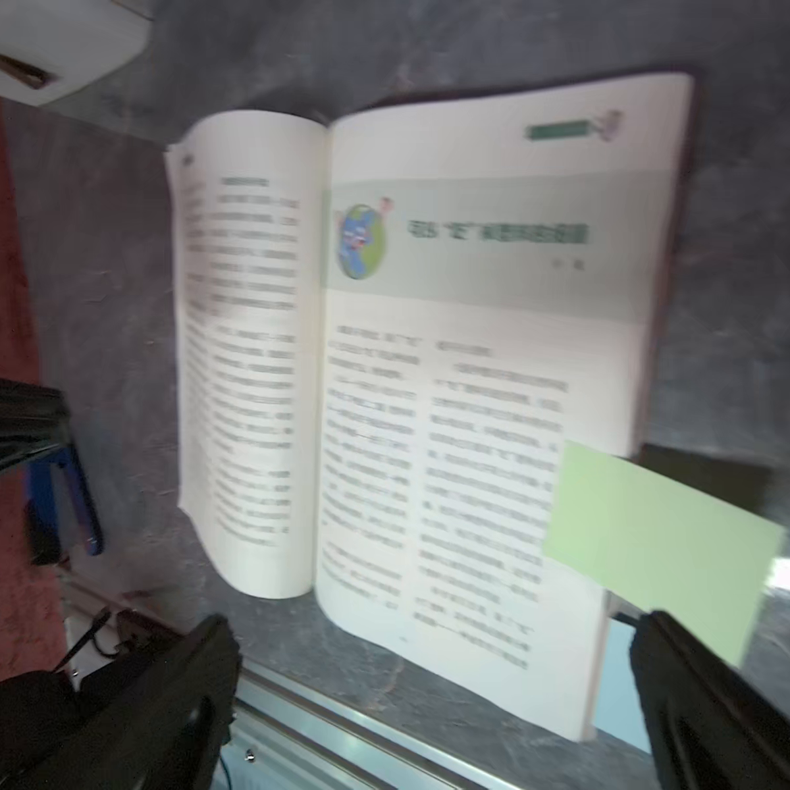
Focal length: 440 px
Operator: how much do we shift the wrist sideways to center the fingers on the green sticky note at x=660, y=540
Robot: 0.092 m right, roughly.
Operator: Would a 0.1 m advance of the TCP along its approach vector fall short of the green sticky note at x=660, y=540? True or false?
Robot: False.
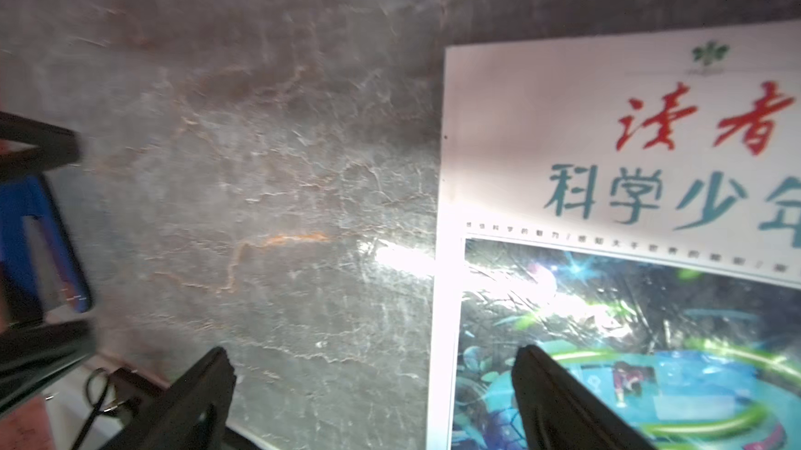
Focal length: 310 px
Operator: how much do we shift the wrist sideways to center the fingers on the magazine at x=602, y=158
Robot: 0.098 m right, roughly.
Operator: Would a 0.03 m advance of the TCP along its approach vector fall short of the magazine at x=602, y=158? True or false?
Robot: True.
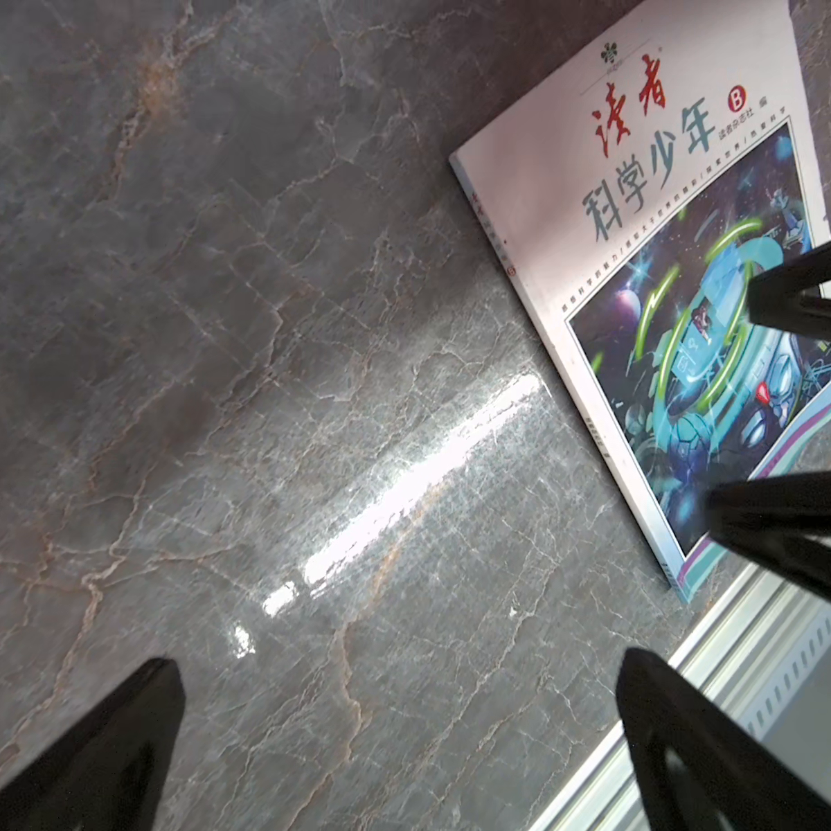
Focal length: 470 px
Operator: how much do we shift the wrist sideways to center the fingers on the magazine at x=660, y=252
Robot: 0.130 m right, roughly.
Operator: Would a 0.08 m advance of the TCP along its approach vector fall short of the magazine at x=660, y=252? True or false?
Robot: True.
